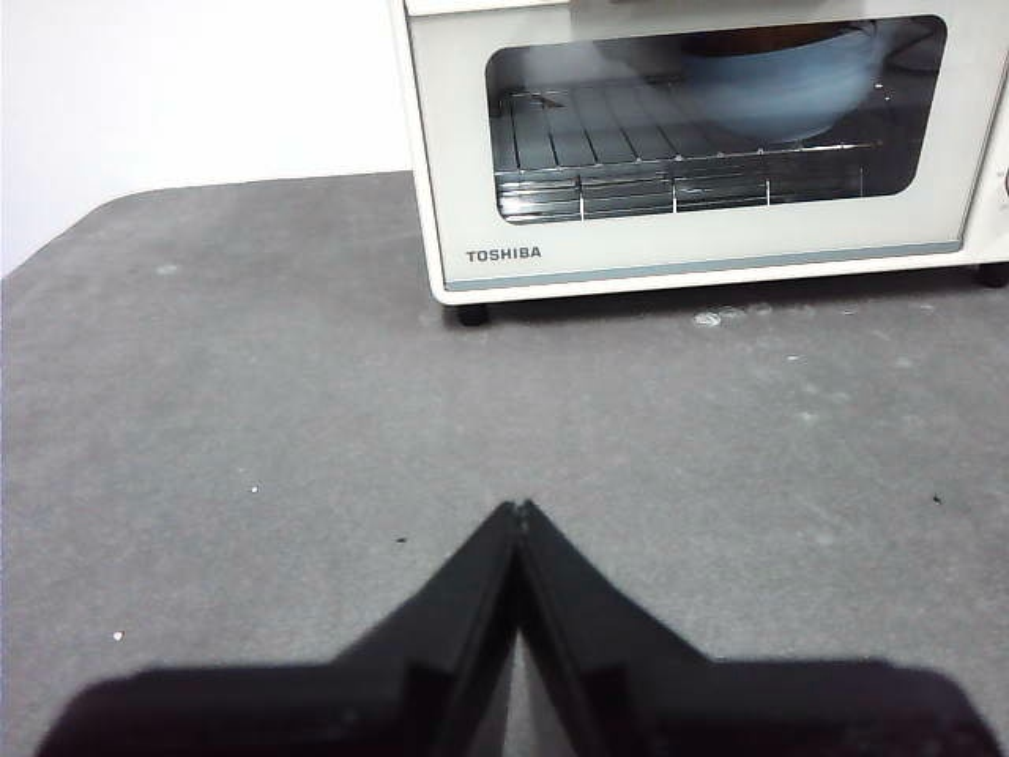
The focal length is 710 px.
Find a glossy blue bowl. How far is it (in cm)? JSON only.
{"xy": [782, 95], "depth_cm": 36.0}
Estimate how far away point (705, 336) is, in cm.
40.6
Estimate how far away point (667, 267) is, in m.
0.400
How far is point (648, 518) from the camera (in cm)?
29.1
